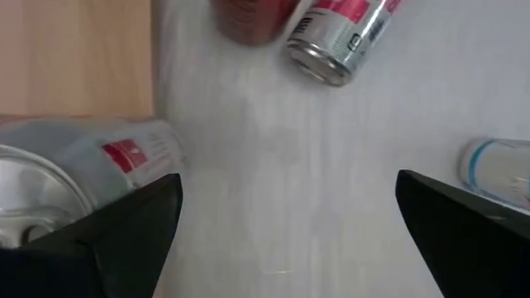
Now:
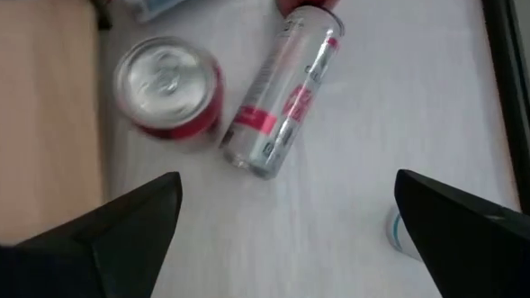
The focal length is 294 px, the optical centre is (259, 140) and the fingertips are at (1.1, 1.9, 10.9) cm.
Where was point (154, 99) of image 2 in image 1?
out of view
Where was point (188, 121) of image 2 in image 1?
out of view
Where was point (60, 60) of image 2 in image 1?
out of view
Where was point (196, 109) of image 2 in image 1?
out of view
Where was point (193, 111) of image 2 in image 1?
out of view
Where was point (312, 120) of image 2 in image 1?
[397, 25]
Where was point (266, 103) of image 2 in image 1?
out of view
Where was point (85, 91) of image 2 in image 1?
out of view
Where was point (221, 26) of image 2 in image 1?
out of view
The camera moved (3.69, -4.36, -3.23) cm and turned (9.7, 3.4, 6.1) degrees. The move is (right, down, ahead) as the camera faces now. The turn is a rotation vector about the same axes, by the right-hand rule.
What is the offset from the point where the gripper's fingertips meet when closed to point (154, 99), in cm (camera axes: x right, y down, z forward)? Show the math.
Match in image 1: out of view, so can't triangulate
Depth by eye ≈ 16.4 cm
Right of the camera = (x − centre x) × depth ÷ focal length = (154 − 259) × 16.4 ÷ 294 = -5.9 cm
Down from the camera = (y − centre y) × depth ÷ focal length = (99 − 140) × 16.4 ÷ 294 = -2.3 cm
From the fingertips = (right, down, depth) − fingertips = (-5.9, -2.3, 16.4) − (1.1, 1.9, 10.9) = (-7.0, -4.2, 5.5) cm
If I closed now, would that point be between the fingertips? no
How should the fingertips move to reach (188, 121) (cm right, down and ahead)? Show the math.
Match in image 1: out of view, so can't triangulate
Depth by eye ≈ 16.5 cm
Right of the camera = (x − centre x) × depth ÷ focal length = (188 − 259) × 16.5 ÷ 294 = -4.0 cm
Down from the camera = (y − centre y) × depth ÷ focal length = (121 − 140) × 16.5 ÷ 294 = -1.1 cm
From the fingertips = (right, down, depth) − fingertips = (-4.0, -1.1, 16.5) − (1.1, 1.9, 10.9) = (-5.1, -3.0, 5.6) cm
If I closed now, would that point be between the fingertips? no
